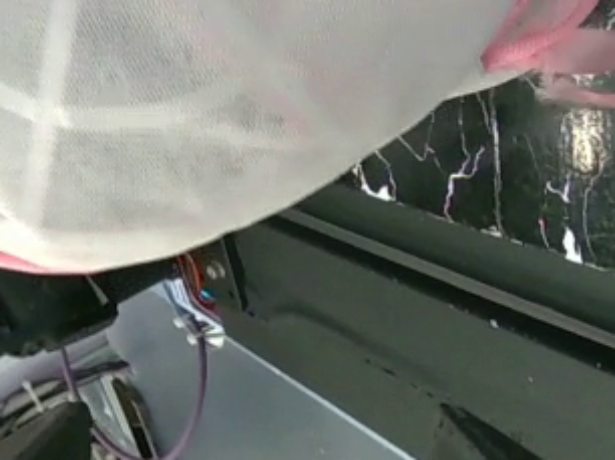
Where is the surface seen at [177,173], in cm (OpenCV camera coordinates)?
(-2.7, -1.1, 16.4)

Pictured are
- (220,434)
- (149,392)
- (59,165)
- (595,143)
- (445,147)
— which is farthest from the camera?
(149,392)

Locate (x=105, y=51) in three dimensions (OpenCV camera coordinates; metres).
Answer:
(-0.038, -0.033, 0.149)

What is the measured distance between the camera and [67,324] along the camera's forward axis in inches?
20.55

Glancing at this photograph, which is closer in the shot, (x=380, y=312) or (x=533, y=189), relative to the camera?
(x=533, y=189)

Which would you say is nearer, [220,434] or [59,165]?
[59,165]

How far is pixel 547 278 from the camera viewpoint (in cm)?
31.0

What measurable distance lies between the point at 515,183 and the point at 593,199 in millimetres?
34

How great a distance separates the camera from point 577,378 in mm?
315

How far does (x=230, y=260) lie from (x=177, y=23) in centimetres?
38.0

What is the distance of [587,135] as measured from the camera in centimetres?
26.7

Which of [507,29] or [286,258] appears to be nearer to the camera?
[507,29]

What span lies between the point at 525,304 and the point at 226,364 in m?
0.346

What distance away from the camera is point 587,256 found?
288 mm

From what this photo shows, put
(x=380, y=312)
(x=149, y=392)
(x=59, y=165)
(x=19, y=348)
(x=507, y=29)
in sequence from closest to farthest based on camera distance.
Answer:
1. (x=59, y=165)
2. (x=507, y=29)
3. (x=380, y=312)
4. (x=19, y=348)
5. (x=149, y=392)

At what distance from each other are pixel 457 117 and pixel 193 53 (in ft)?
0.587

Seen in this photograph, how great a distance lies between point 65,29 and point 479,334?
0.254 m

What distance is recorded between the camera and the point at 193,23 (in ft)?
0.491

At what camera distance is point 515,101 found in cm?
28.6

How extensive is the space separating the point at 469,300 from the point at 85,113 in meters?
0.239

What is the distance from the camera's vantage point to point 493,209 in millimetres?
316

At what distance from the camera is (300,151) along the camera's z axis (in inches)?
6.72

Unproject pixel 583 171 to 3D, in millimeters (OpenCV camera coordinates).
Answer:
(93, -19, 274)
